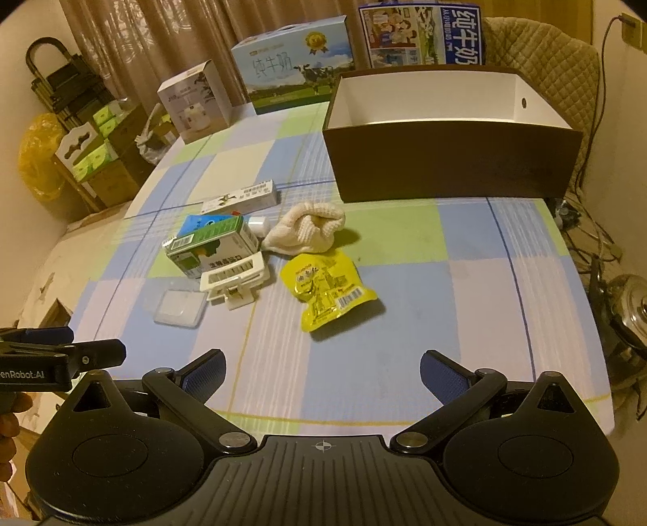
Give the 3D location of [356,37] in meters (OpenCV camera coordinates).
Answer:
(0.083, -0.611, 0.579)

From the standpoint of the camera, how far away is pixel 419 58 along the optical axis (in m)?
0.547

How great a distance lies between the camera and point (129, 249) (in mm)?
498

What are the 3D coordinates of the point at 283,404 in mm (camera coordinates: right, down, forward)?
(-38, 118, 272)

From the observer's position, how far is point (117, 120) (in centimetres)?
113.0

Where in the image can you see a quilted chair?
[566,52]

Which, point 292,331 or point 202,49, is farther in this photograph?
point 202,49

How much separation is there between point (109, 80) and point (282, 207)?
2007 millimetres

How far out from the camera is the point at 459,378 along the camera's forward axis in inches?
3.77

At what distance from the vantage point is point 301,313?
0.328m

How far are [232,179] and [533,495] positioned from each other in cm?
59.0

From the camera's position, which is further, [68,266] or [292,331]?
[68,266]

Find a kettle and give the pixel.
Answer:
[631, 308]

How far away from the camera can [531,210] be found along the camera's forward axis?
1.094 ft

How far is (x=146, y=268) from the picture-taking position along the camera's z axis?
1.472 feet

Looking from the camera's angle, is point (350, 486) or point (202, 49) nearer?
point (350, 486)

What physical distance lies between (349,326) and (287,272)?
0.314ft

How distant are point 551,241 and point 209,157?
0.675m

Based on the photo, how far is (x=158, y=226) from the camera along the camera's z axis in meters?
0.513
